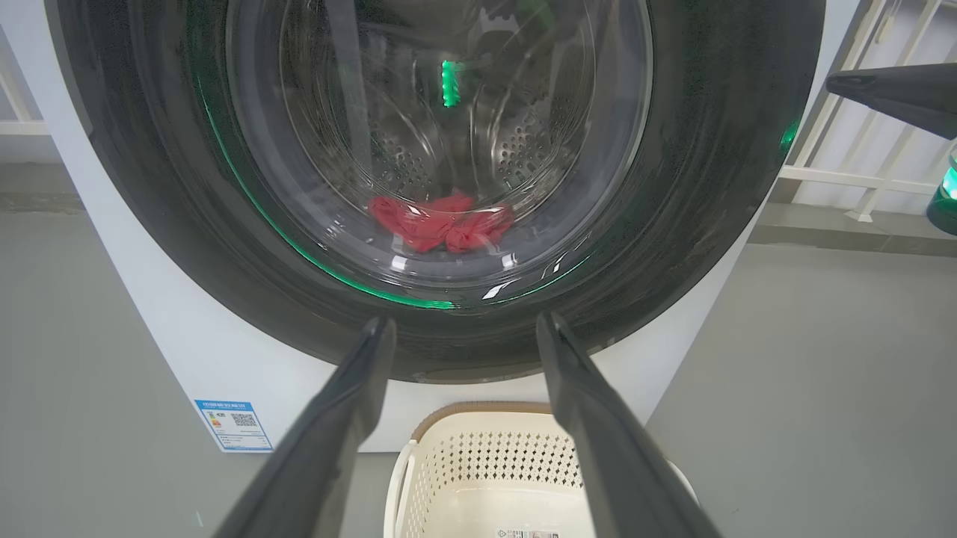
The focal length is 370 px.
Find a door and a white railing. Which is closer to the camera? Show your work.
Door: pixel (149, 187), depth ~ 25.0 cm
White railing: pixel (860, 176), depth ~ 130.4 cm
Compare the depths: 25.0 < 130.4
Closer to the camera: door
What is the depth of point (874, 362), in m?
0.798
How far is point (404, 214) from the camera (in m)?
0.385
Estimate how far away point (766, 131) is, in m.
0.240
